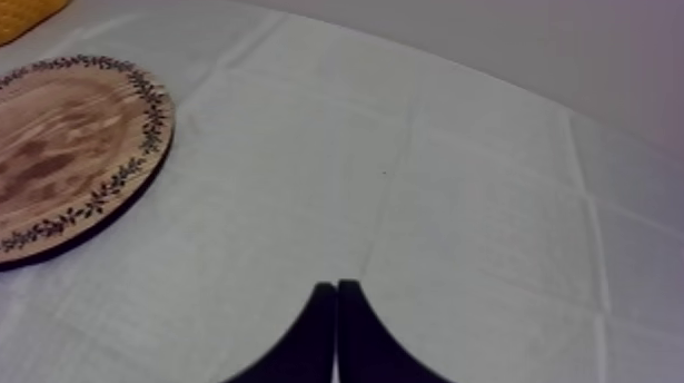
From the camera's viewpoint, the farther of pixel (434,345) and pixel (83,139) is pixel (83,139).
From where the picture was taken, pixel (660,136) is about 57.4 centimeters away.
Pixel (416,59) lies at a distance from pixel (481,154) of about 19.5 centimeters.
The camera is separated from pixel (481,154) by 45.6 centimeters.
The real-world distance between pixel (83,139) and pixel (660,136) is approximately 80.1 centimeters.
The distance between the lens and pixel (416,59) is 57.9 centimeters.
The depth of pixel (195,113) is 41.1 centimeters.
